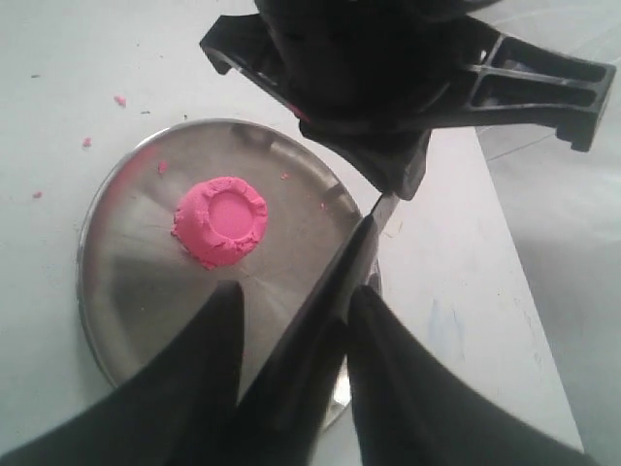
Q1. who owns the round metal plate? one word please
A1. unknown

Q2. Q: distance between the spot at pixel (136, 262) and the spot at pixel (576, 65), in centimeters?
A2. Estimated: 29 cm.

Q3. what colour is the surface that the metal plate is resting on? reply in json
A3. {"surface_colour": "white"}

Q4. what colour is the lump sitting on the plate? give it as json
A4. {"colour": "pink"}

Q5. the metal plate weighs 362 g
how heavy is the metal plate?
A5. it's 362 g

